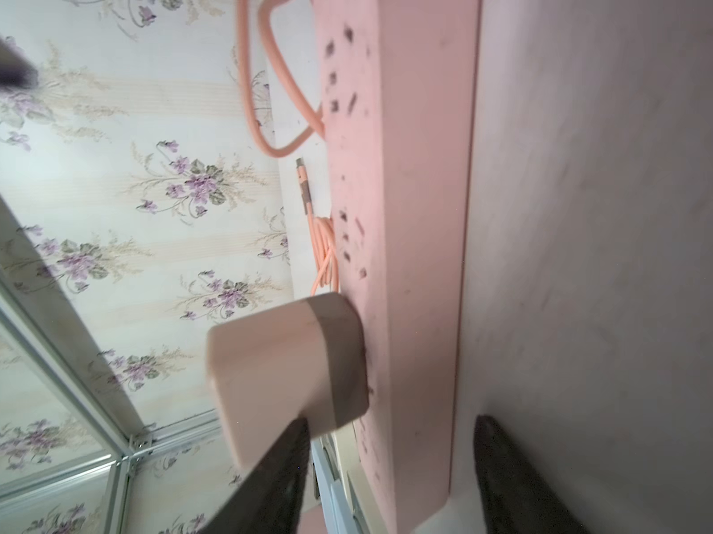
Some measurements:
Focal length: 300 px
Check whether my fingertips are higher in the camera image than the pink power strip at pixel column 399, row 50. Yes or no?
No
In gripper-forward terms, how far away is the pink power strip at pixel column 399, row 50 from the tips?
Around 0.006m
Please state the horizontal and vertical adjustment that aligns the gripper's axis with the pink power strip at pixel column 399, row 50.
Right: 0.001m, up: 0.096m
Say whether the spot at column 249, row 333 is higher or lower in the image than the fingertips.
Higher
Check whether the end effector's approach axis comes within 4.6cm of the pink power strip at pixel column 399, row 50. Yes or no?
No
